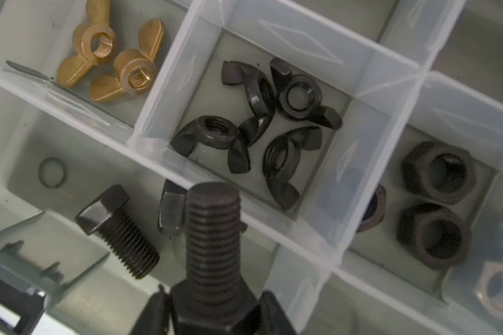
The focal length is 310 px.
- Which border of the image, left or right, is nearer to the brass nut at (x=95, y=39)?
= left
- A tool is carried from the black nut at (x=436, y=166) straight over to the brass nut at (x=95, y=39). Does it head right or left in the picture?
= left
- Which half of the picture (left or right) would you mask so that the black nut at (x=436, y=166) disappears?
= right
